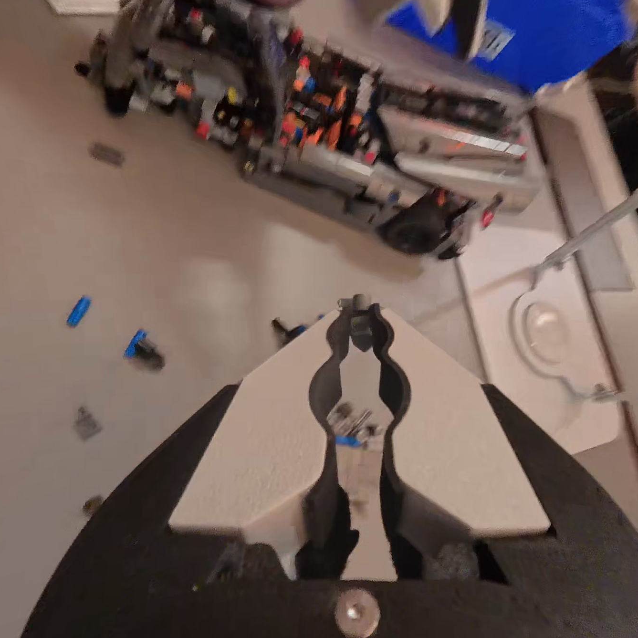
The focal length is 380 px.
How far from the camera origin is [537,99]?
1.586 ft

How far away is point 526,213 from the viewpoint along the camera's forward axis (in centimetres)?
40.7

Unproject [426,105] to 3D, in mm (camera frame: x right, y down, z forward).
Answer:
(75, -143, 267)

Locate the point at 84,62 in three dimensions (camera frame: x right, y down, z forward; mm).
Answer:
(-141, -155, 268)

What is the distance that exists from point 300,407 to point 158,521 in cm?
3.5

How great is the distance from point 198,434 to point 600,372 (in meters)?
0.424

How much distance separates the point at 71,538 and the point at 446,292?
294 mm

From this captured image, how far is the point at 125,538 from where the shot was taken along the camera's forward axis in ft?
0.205

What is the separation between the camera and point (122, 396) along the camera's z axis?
214 millimetres

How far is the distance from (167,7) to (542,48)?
15.51 inches

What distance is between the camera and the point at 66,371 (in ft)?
0.689

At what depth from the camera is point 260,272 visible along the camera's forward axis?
0.268 metres

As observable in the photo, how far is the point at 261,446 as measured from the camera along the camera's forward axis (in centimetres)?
7.8

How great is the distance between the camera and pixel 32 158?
0.240 meters

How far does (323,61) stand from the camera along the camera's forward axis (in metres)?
0.305

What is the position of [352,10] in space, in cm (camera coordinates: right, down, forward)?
(3.6, -29.4, 39.4)
